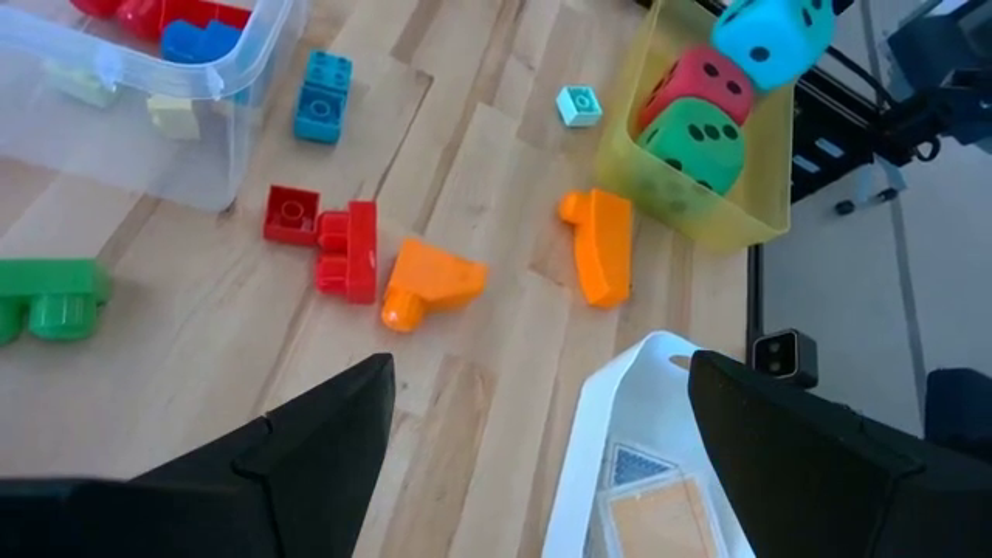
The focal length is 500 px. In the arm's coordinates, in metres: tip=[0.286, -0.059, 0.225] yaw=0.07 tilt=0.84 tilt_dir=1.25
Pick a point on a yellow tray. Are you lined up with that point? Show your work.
Yellow tray: pixel (735, 222)
Going straight down, the gripper lands at: (369, 455)
Gap right in the picture ~ 0.286 m
Gap up in the picture ~ 0.199 m
Picture right, in the arm's axes = (cos(yaw), sin(yaw)) = (cos(0.07), sin(0.07)) = (0.998, 0.070)
Picture up, in the arm's axes = (-sin(yaw), cos(yaw)) = (-0.070, 0.998)
Move = gap right * picture right + gap up * picture up = 0.286 * (0.998, 0.070) + 0.199 * (-0.070, 0.998) = (0.271, 0.219) m
Goal = tip + move = (0.286, -0.059) + (0.271, 0.219) = (0.557, 0.160) m
Length of the move = sqrt(0.271**2 + 0.219**2) = 0.348 m
Lined up (within 0.02 m)? 0.348 >= 0.02, so no
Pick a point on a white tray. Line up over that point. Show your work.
White tray: pixel (636, 408)
Going straight down, the gripper lands at: (369, 455)
Gap right in the picture ~ 0.194 m
Gap up in the picture ~ 0.040 m
Picture right, in the arm's axes = (cos(yaw), sin(yaw)) = (cos(0.07), sin(0.07)) = (0.998, 0.070)
Picture up, in the arm's axes = (-sin(yaw), cos(yaw)) = (-0.070, 0.998)
Move = gap right * picture right + gap up * picture up = 0.194 * (0.998, 0.070) + 0.040 * (-0.070, 0.998) = (0.191, 0.054) m
Goal = tip + move = (0.286, -0.059) + (0.191, 0.054) = (0.477, -0.005) m
Length of the move = sqrt(0.191**2 + 0.054**2) = 0.198 m
Lined up before the move (within 0.02 m)? 0.198 >= 0.02, so no
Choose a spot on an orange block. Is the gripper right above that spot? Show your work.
Orange block: pixel (597, 210)
Going straight down, the gripper lands at: (369, 455)
Gap right in the picture ~ 0.162 m
Gap up in the picture ~ 0.198 m
Picture right, in the arm's axes = (cos(yaw), sin(yaw)) = (cos(0.07), sin(0.07)) = (0.998, 0.070)
Picture up, in the arm's axes = (-sin(yaw), cos(yaw)) = (-0.070, 0.998)
Move = gap right * picture right + gap up * picture up = 0.162 * (0.998, 0.070) + 0.198 * (-0.070, 0.998) = (0.148, 0.209) m
Goal = tip + move = (0.286, -0.059) + (0.148, 0.209) = (0.434, 0.150) m
Length of the move = sqrt(0.148**2 + 0.209**2) = 0.256 m
Lined up (within 0.02 m)? 0.256 >= 0.02, so no
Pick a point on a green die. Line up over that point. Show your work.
Green die: pixel (693, 138)
Going straight down, the gripper lands at: (369, 455)
Gap right in the picture ~ 0.233 m
Gap up in the picture ~ 0.257 m
Picture right, in the arm's axes = (cos(yaw), sin(yaw)) = (cos(0.07), sin(0.07)) = (0.998, 0.070)
Picture up, in the arm's axes = (-sin(yaw), cos(yaw)) = (-0.070, 0.998)
Move = gap right * picture right + gap up * picture up = 0.233 * (0.998, 0.070) + 0.257 * (-0.070, 0.998) = (0.215, 0.273) m
Goal = tip + move = (0.286, -0.059) + (0.215, 0.273) = (0.501, 0.214) m
Length of the move = sqrt(0.215**2 + 0.273**2) = 0.347 m
Lined up before the move (within 0.02 m)? 0.347 >= 0.02, so no
